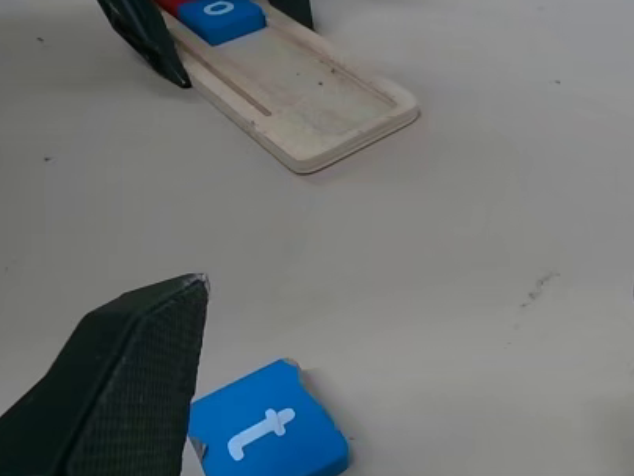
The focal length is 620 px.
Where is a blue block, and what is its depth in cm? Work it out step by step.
Position in the image: (272, 442)
Edge pixels: (206, 472), (325, 412)
Apparent span = sqrt((325 - 206)**2 + (472 - 412)**2) = 133 px
True span ~ 2.8 cm
Depth = focal length * true span / apparent span = 620 * 2.8 / 133 = 13.1 cm
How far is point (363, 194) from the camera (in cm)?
21.0
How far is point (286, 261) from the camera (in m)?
0.188
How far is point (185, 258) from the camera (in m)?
0.189
